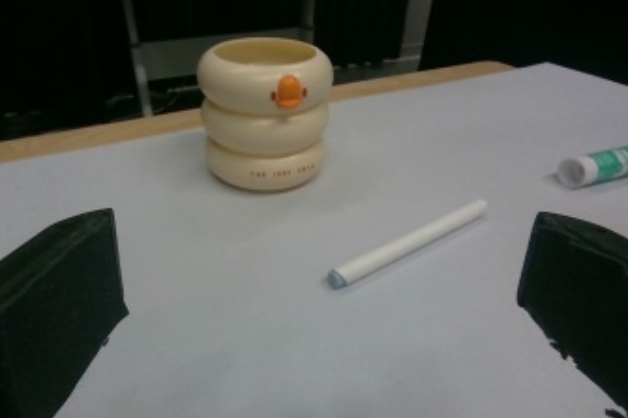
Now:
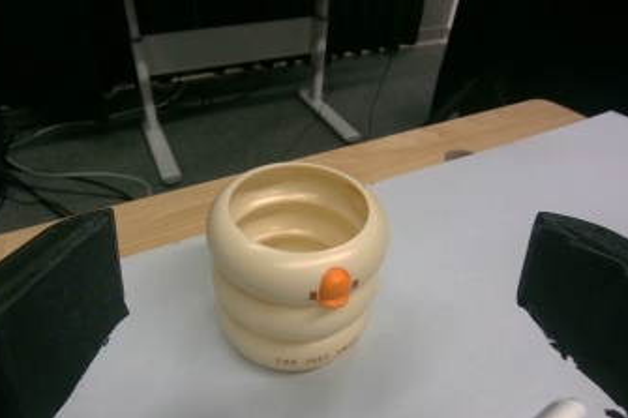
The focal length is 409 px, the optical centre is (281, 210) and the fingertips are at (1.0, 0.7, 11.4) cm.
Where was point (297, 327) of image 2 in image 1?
[263, 133]
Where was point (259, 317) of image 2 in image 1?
[233, 130]
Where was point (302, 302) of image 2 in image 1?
[266, 109]
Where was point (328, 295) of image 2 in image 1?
[285, 96]
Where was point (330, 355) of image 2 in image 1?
[292, 172]
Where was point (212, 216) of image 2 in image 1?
[199, 59]
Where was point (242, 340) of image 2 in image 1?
[224, 163]
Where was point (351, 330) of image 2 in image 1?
[309, 157]
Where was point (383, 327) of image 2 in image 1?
[339, 172]
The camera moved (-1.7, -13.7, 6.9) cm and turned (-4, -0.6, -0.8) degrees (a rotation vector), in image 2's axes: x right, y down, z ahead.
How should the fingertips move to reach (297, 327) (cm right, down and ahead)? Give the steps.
Same point in image 1: (263, 133)
Lens distortion: small
With the camera's turn undone = (263, 133) rotated by (4, 0.6, 0.8) degrees = (268, 103)
Parallax in y = 103 - 327 = -224 px
Pixels from centre = 103 - 210 = -107 px
Depth = (focal length × move down - pixels from centre × move ahead) / parallax = (409 × (-13.7) - (-107) × 6.9) / (-224) = (-5603.3 - (-738.3)) / (-224) = -4865 / (-224) = 21.7 cm
Right of the camera = (x - centre x) × depth / focal length = (297 - 281) × 21.7 / 409 = 0.8 cm
Down from the camera = (y - centre y) × depth / focal length = (327 - 210) × 21.7 / 409 = 6.2 cm
From the fingertips = (right, down, depth) - fingertips = (0.8, 6.2, 21.7) - (1.0, 0.7, 11.4) = (-0.2, 5.5, 10.3) cm
Would closing now pinch that exact spot? no
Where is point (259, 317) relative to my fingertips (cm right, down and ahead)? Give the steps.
Same point in image 1: (233, 130)
Lens distortion: small
With the camera's turn undone = (233, 130) rotated by (4, 0.6, 0.8) degrees = (238, 99)
Parallax in y = 99 - 317 = -218 px
Pixels from centre = 99 - 210 = -111 px
Depth = (focal length × move down - pixels from centre × move ahead) / parallax = (409 × (-13.7) - (-111) × 6.9) / (-218) = (-5603.3 - (-765.9)) / (-218) = -4837.4 / (-218) = 22.2 cm
Right of the camera = (x - centre x) × depth / focal length = (259 - 281) × 22.2 / 409 = -1.2 cm
Down from the camera = (y - centre y) × depth / focal length = (317 - 210) × 22.2 / 409 = 5.8 cm
From the fingertips = (right, down, depth) - fingertips = (-1.2, 5.8, 22.2) - (1.0, 0.7, 11.4) = (-2.2, 5.1, 10.8) cm
Would closing now pinch that exact spot? no
